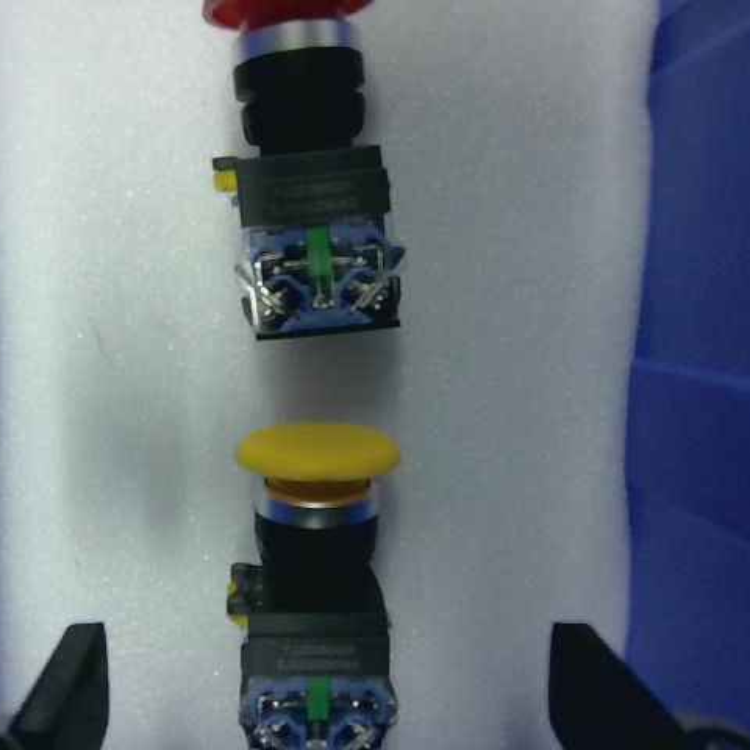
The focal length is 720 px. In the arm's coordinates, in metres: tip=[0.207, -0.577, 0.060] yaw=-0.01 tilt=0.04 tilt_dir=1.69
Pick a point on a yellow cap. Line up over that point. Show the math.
Yellow cap: pixel (303, 452)
Going straight down, the gripper lands at: (333, 627)
Error right in the picture ≈ -0.005 m
Error up in the picture ≈ 0.039 m
Picture right, in the arm's axes = (cos(yaw), sin(yaw)) = (cos(-0.01), sin(-0.01)) = (1.000, -0.010)
Picture up, in the arm's axes = (-sin(yaw), cos(yaw)) = (0.010, 1.000)
Move = error right × picture right + error up × picture up = -0.005 × (1.000, -0.010) + 0.039 × (0.010, 1.000) = (-0.005, 0.039) m
Goal = tip + move = (0.207, -0.577) + (-0.005, 0.039) = (0.202, -0.538) m
Distance to move = √((-0.005)² + 0.039²) = 0.039 m
Lined up before the move (within 0.02 m)? 0.039 ≥ 0.02, so no
